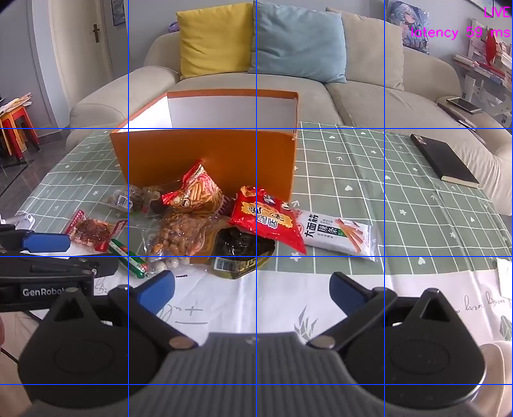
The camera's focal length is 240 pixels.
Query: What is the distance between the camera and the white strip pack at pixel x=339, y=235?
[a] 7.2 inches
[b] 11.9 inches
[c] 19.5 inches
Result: b
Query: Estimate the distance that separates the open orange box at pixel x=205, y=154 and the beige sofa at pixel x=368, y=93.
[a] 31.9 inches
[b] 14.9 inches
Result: a
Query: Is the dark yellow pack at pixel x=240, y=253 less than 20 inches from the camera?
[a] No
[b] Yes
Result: b
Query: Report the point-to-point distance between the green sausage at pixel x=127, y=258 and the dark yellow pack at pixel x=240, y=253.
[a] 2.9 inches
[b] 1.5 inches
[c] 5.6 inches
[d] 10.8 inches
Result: c
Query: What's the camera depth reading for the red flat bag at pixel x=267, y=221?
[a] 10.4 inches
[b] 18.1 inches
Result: a
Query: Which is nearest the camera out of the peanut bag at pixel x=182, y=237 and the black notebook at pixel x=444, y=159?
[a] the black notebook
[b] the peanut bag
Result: b
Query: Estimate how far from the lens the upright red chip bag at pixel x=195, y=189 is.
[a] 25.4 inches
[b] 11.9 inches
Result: b
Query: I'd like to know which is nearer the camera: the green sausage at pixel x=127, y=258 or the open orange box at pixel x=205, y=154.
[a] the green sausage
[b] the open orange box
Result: a
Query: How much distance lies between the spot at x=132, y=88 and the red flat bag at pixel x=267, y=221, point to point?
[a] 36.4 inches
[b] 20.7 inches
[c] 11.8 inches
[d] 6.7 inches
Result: a
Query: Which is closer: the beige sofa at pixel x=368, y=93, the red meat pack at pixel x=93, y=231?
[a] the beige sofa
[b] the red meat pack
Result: b
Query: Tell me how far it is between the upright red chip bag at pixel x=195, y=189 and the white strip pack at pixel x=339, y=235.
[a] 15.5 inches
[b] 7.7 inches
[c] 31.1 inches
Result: b
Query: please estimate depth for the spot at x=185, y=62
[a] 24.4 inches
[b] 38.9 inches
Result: b
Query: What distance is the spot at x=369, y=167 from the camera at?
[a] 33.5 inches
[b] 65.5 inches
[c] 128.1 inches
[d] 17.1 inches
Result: d
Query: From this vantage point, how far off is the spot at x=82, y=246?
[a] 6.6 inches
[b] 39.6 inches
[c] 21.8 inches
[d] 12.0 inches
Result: d
